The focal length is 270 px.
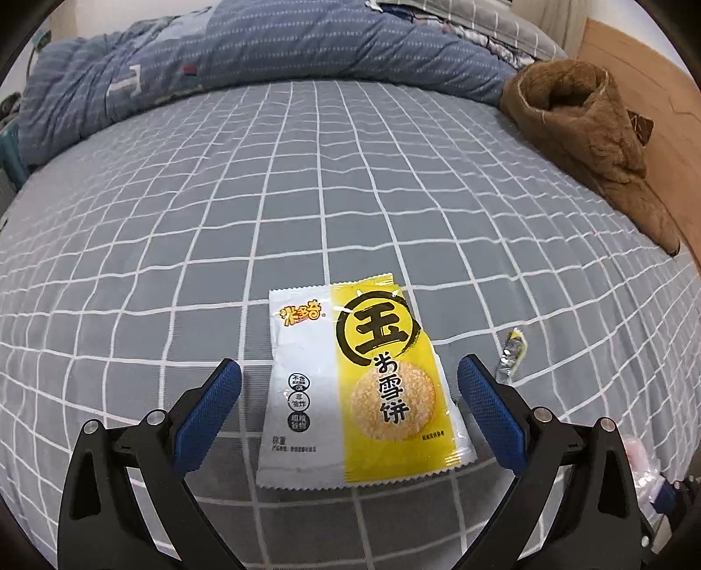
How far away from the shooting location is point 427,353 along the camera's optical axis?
0.405ft

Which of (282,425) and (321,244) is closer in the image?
(282,425)

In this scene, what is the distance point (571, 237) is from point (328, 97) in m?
0.449

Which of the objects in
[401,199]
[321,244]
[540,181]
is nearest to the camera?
[321,244]

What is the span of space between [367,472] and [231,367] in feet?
0.240

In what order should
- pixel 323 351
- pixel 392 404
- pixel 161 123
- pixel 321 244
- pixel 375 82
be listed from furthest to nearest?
1. pixel 375 82
2. pixel 161 123
3. pixel 321 244
4. pixel 323 351
5. pixel 392 404

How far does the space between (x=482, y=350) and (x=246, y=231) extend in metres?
0.181

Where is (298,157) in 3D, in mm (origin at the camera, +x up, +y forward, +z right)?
(141, 262, -53)

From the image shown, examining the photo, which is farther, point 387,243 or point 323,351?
point 387,243

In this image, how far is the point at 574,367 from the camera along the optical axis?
0.453 feet

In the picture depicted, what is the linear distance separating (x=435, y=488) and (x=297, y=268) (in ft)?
0.496

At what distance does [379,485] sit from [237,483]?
0.069 m

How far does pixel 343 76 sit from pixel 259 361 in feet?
2.100

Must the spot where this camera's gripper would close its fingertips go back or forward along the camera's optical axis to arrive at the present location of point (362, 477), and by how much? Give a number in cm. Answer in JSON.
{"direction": "back", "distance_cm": 3.8}

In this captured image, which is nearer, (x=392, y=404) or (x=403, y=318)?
(x=392, y=404)

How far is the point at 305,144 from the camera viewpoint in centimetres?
28.4

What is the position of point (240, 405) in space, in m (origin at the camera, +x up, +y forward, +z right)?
(-0.059, 0.119, -0.054)

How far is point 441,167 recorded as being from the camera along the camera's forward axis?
0.889 ft

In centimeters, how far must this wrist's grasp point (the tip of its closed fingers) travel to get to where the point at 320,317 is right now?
2.8

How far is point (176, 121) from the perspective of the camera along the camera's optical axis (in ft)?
1.170

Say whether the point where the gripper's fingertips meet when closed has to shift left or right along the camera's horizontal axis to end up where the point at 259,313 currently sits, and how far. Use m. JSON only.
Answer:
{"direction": "left", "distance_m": 0.051}

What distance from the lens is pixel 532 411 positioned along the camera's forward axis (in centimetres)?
6.6

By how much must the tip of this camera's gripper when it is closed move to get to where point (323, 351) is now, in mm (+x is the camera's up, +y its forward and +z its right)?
(3, 1, -12)

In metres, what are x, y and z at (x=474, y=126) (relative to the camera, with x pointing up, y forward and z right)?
(0.297, 0.388, 0.230)

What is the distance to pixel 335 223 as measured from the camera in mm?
198

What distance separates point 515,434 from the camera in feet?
0.200

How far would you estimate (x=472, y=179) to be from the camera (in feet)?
0.861
